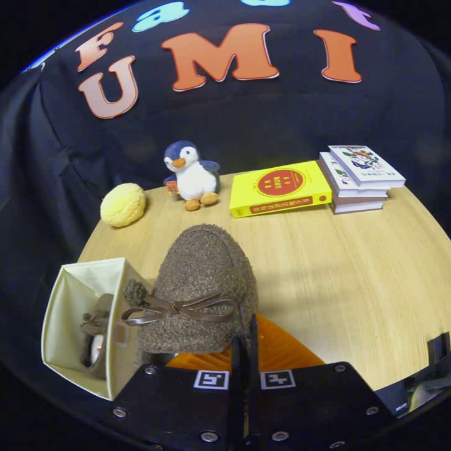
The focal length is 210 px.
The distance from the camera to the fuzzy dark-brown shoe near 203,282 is 133 millimetres.
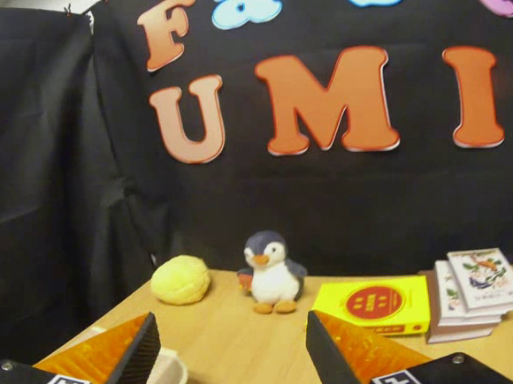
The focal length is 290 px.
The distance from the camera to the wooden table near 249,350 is 543 millimetres.
